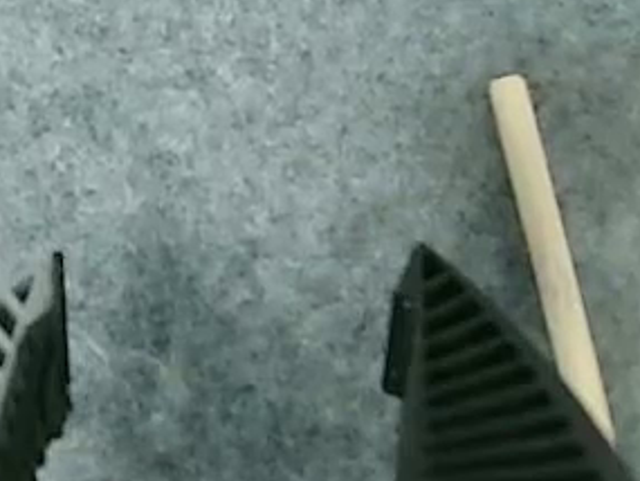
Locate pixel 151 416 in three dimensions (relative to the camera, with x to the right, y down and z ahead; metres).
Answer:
(-0.026, 0.027, 0.156)

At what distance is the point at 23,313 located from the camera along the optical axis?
113 millimetres

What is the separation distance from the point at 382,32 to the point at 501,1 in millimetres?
21

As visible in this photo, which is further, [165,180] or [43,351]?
[165,180]

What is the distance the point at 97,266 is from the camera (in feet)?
0.504

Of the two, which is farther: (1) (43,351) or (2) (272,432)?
(2) (272,432)

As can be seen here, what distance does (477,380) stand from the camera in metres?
0.107

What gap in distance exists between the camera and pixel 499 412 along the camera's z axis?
10.3cm

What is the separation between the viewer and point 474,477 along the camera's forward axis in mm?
95

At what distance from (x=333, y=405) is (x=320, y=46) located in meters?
0.057

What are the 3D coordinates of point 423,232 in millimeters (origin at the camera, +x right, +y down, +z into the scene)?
(16, -1, 167)

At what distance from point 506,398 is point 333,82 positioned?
7.3 centimetres

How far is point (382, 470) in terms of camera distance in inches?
6.49

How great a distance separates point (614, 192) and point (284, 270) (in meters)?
0.057

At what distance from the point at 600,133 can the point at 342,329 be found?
5.4 centimetres

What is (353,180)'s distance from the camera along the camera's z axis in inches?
6.46

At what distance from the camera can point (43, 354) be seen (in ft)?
0.376

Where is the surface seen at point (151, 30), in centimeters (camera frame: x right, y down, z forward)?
(-2.6, -3.3, 15.6)

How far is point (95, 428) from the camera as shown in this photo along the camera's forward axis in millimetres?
154

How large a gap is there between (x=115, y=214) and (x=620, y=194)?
8.3cm
